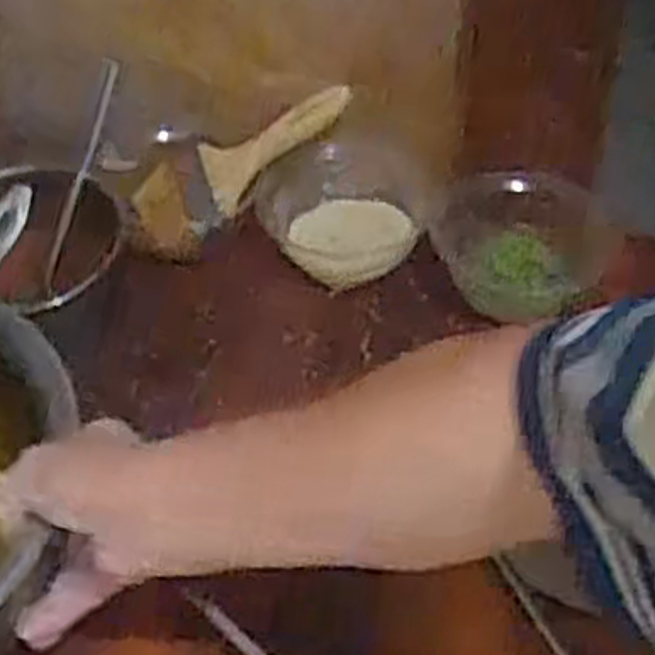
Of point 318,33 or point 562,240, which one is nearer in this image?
point 562,240

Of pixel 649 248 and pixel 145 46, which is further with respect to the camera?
pixel 145 46

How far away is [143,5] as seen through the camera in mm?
873

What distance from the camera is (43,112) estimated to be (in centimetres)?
96.0

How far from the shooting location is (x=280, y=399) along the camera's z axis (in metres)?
0.856

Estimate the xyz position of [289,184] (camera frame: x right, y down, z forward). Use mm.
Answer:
(-31, -118, 912)

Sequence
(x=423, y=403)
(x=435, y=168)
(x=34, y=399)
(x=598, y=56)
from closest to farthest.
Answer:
(x=423, y=403) → (x=34, y=399) → (x=598, y=56) → (x=435, y=168)

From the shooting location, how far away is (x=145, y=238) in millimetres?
862

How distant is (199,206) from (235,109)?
0.123m

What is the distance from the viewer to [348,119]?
0.888 m

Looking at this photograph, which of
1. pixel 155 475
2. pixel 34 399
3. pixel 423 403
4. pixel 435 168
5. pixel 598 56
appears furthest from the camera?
pixel 435 168

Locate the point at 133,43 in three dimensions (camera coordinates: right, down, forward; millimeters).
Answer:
(-157, -230, 902)

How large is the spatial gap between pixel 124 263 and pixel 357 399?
1.402 feet

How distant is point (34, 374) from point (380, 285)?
282mm

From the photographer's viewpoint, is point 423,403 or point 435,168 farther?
point 435,168

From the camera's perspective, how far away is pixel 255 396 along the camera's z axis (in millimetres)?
854

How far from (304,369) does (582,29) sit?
1.056 feet

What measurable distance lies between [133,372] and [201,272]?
0.091 meters

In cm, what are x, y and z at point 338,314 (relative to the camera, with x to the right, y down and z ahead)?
(0.8, -1.0, 85.4)

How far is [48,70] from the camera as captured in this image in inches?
36.45

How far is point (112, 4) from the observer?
0.868 metres

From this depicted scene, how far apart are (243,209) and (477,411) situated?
0.477m

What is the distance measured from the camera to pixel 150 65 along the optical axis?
919mm
